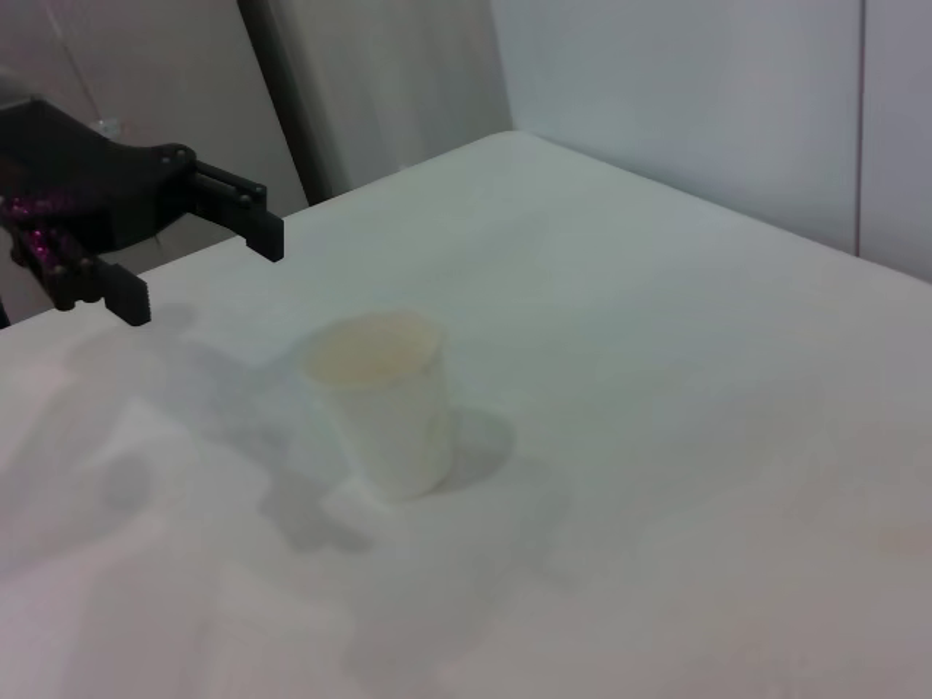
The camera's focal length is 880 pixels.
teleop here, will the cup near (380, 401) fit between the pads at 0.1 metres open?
Yes
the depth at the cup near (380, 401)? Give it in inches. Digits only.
16.7
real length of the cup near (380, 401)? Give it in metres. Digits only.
0.099
